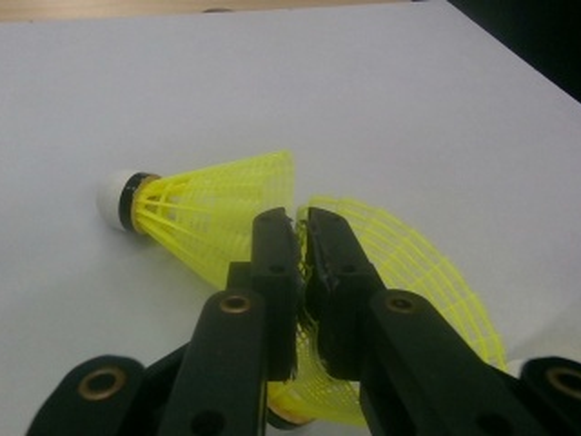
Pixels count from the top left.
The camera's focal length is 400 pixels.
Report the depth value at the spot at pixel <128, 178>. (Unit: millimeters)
159 mm
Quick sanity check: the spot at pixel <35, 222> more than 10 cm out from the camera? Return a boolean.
true
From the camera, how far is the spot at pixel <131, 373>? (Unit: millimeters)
59 mm
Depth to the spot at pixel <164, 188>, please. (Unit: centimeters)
15.7 cm
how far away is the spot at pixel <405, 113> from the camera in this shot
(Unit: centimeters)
28.8 cm
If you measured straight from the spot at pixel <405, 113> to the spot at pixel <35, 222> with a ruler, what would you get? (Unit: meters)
0.242 m
